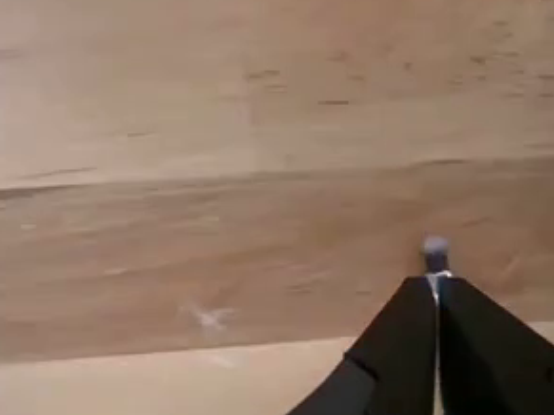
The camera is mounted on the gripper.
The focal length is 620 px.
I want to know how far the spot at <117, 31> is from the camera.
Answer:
I'd say 10.3 cm.
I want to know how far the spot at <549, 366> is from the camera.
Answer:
I'd say 6.6 cm.
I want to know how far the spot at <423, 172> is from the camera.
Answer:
I'd say 11.4 cm.
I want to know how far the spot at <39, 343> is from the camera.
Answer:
I'd say 14.4 cm.
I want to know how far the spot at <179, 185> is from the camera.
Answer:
I'd say 11.9 cm.
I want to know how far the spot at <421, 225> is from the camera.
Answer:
I'd say 12.1 cm.
